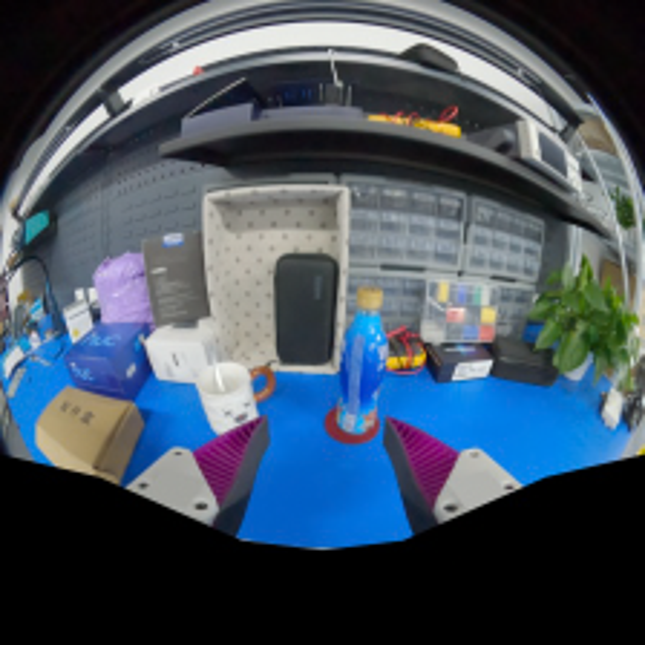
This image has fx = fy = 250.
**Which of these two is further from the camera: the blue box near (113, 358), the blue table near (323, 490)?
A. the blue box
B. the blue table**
A

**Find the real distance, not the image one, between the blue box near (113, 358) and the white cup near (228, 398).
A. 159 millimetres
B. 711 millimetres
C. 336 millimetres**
C

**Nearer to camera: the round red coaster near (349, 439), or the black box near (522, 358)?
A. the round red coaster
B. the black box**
A

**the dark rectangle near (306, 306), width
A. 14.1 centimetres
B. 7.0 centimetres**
A

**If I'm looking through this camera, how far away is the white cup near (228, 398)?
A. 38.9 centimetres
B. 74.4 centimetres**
A

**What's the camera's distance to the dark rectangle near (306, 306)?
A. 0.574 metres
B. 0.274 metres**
A

